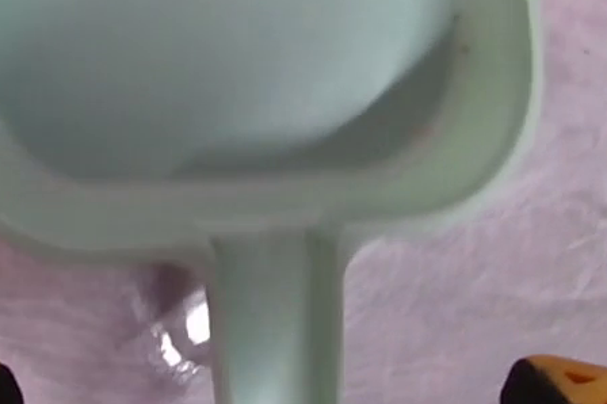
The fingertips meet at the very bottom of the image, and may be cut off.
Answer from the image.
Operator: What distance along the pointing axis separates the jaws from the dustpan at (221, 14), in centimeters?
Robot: 7.1
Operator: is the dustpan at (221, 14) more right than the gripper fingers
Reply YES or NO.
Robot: NO
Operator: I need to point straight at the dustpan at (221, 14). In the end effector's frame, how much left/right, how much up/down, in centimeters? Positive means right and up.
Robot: -1.3, 4.5
